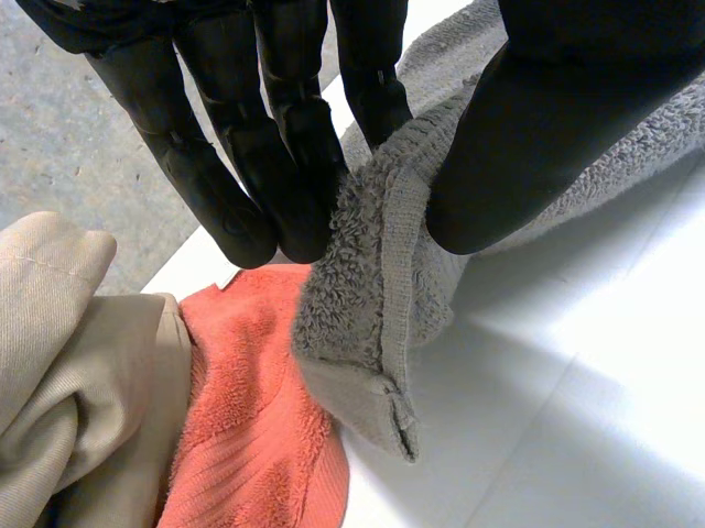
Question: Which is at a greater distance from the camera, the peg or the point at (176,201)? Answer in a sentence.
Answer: I can't spot any peg.

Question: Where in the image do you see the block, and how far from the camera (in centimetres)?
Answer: I'd need a view that shows the block, and this one doesn't.

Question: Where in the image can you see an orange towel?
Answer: (253,429)

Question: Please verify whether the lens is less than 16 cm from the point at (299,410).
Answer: no

